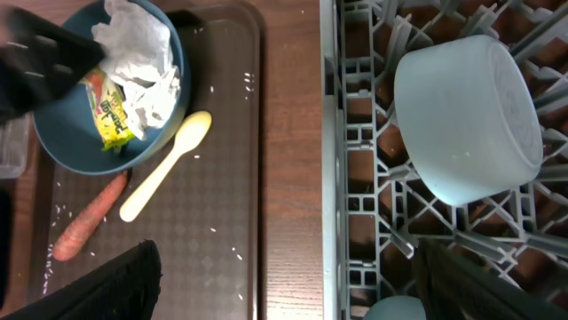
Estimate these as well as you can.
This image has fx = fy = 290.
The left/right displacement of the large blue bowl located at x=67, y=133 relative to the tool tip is 25.8 centimetres left.
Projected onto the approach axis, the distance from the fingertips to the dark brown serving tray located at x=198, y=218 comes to 19.2 centimetres.
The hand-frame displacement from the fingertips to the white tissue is 15.3 centimetres left, 3.3 centimetres up and 24.4 centimetres forward.
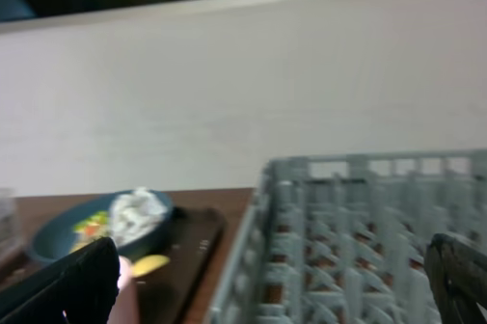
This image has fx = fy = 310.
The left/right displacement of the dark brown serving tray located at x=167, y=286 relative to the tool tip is 12.8 centimetres left.
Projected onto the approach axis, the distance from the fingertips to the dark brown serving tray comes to 21.6 centimetres.
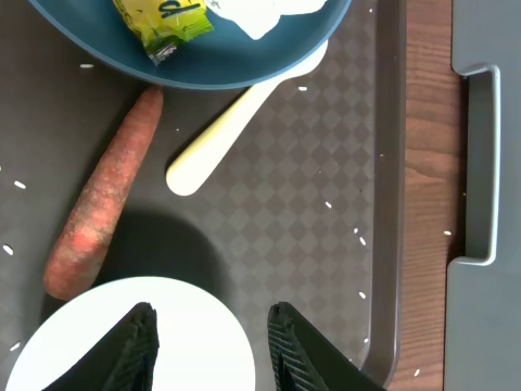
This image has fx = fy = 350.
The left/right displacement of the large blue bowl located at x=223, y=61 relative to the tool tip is 0.8 centimetres right.
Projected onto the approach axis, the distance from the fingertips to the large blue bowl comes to 14.2 centimetres.
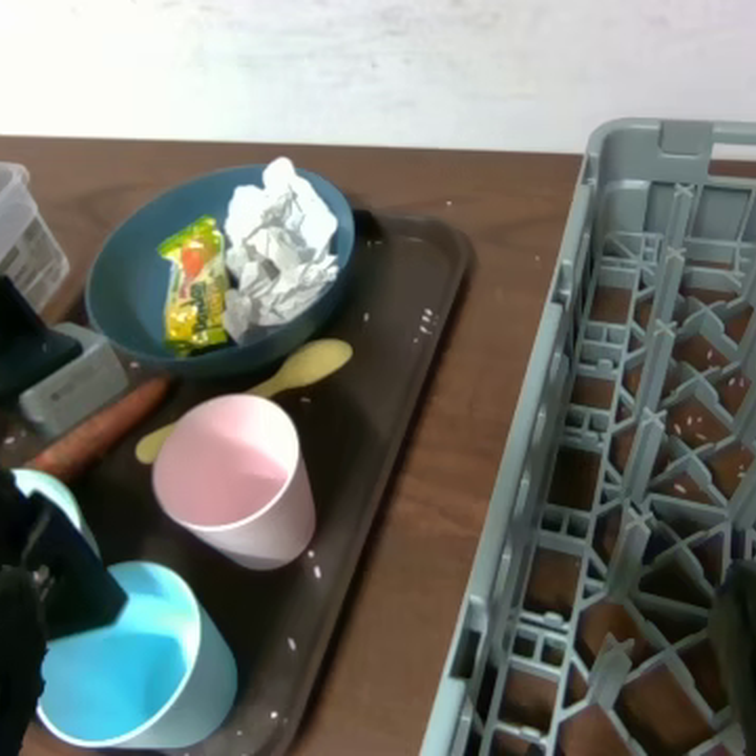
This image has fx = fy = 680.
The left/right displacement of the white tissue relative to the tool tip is 6.5 centimetres left.
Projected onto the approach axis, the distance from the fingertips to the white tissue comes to 42.9 centimetres.
